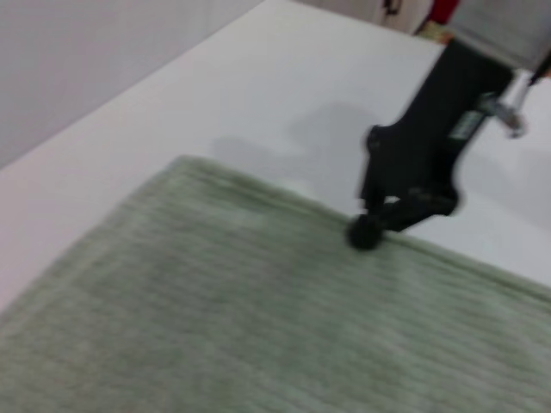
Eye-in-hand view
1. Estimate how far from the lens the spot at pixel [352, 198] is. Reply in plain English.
It's about 16.1in away.
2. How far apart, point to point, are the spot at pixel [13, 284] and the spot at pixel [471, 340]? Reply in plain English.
About 10.7in.
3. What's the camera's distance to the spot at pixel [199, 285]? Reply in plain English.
It's about 12.7in away.
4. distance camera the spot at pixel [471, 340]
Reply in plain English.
I'd say 12.5in.
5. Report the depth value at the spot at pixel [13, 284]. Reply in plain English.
12.1in.
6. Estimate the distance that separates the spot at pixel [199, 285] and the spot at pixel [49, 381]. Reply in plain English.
Best guess: 3.8in.
